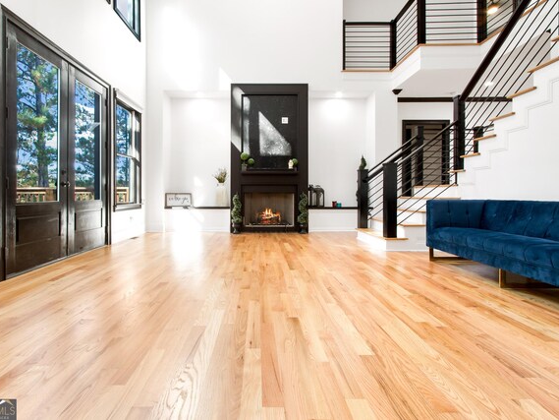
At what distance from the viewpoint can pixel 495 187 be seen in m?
4.15

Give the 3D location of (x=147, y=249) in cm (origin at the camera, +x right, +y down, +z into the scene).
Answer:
(-183, 55, 483)

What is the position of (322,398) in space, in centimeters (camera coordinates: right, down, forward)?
(15, 67, 126)

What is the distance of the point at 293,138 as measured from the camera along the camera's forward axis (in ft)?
23.0

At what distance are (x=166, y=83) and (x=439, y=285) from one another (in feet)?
20.3

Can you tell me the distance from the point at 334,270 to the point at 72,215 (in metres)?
3.18

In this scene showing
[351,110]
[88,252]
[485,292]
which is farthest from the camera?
[351,110]

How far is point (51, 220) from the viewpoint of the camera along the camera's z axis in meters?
3.76

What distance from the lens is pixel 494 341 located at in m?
1.81

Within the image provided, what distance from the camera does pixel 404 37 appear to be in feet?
23.8

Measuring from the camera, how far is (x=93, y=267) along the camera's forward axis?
360cm

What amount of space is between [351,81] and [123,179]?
477 cm

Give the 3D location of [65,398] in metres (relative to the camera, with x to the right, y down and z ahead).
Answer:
(-0.76, 0.67, 1.23)

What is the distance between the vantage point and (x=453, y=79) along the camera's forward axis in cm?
647

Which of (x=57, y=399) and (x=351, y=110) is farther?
(x=351, y=110)

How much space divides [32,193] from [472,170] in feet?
16.7

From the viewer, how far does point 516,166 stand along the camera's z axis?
3.83 m

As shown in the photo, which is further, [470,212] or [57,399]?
[470,212]

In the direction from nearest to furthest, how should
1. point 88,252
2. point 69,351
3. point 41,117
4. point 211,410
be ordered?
1. point 211,410
2. point 69,351
3. point 41,117
4. point 88,252

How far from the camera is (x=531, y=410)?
121 cm

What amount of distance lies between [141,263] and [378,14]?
26.5ft

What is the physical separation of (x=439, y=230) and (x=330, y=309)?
2073mm

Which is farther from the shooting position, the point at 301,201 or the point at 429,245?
the point at 301,201
